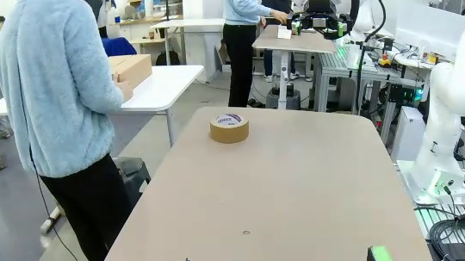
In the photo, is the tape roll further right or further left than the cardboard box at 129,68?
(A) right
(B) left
(A) right
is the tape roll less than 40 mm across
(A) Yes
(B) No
(B) No
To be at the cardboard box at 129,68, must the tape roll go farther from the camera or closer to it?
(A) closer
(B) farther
(B) farther
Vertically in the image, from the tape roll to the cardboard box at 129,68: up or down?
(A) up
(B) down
(A) up
